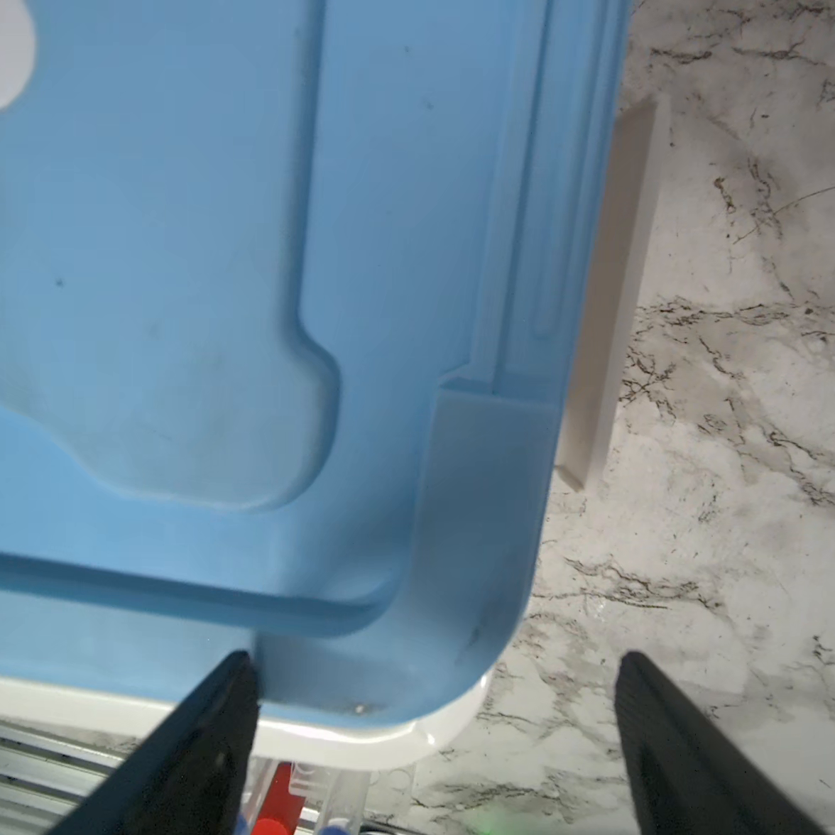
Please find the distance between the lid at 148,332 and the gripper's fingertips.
approximately 85 mm
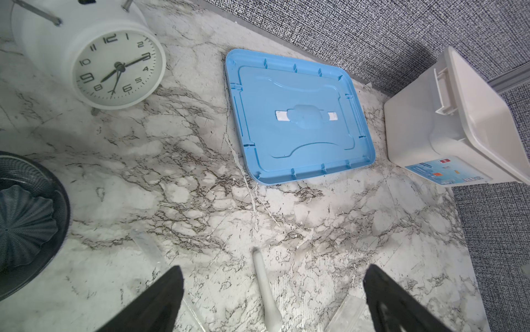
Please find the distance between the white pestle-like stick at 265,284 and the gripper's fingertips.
approximately 199 mm
